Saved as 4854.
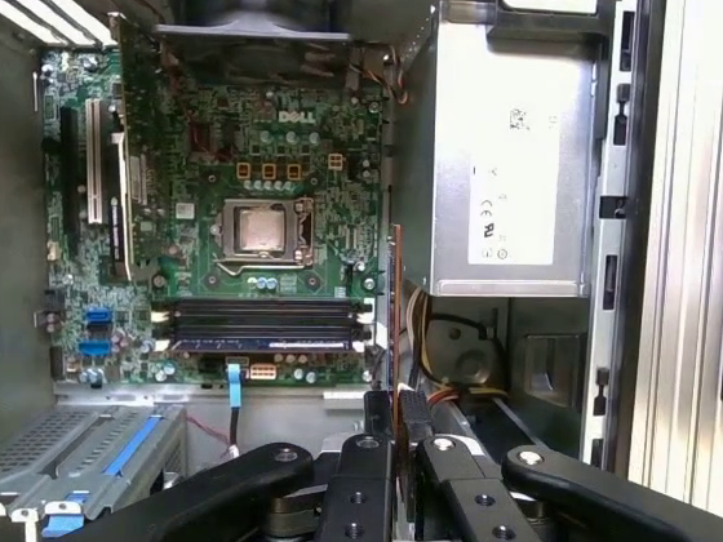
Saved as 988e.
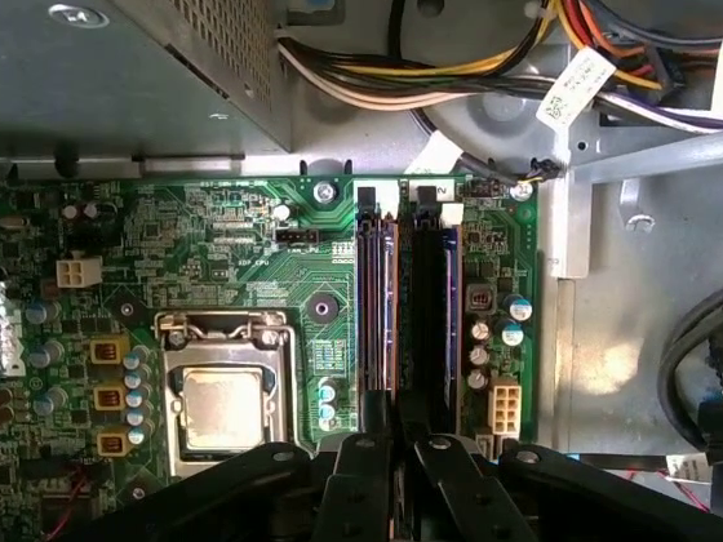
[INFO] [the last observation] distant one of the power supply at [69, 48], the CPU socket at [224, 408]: the CPU socket
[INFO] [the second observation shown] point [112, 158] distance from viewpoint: 19.3 cm
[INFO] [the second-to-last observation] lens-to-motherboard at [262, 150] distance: 37.6 cm
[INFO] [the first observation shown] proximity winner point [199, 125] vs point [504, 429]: point [504, 429]
